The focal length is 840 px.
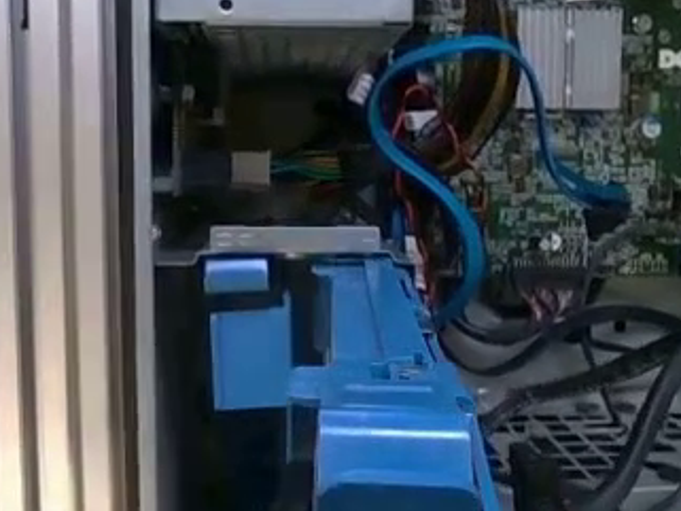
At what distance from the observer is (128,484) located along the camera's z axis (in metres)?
0.37

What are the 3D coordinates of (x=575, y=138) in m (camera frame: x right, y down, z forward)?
(0.099, -0.049, 0.358)

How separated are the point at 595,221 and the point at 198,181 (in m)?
0.20

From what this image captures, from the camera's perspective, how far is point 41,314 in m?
0.36

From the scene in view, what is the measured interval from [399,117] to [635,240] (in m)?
0.13

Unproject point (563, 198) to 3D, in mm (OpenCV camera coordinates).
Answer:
(94, -24, 361)

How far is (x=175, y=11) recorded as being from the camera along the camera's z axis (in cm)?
19.9

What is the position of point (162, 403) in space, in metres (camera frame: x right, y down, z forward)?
(-0.047, 0.039, 0.219)

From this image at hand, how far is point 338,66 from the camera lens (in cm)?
29.4

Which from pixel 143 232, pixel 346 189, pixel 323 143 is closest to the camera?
pixel 143 232

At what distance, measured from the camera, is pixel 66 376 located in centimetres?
36.7

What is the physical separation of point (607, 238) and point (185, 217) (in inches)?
7.98

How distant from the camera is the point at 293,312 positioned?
0.23 m

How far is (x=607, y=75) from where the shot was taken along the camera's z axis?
13.72 inches

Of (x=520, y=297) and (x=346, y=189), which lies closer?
(x=346, y=189)

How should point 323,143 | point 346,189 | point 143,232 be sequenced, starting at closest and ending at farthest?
point 143,232 < point 346,189 < point 323,143

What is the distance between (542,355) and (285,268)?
0.624ft

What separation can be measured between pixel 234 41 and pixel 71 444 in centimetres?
22.1

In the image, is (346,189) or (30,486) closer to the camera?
(346,189)

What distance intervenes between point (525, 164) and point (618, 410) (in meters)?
0.12

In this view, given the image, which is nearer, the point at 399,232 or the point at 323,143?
the point at 399,232

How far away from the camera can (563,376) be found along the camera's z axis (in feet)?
1.25

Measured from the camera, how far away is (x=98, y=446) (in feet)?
1.22
